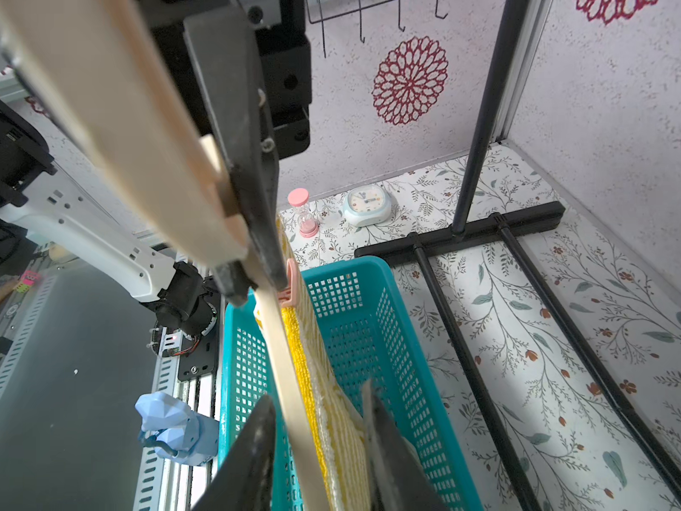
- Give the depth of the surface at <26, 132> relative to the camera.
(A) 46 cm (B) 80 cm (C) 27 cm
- (C)
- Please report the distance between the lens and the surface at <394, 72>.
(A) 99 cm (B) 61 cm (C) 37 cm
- (B)
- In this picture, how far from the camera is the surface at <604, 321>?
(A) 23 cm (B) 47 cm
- (B)
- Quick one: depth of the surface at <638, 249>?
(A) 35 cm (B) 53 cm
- (B)
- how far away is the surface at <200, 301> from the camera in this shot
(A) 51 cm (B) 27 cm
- (A)
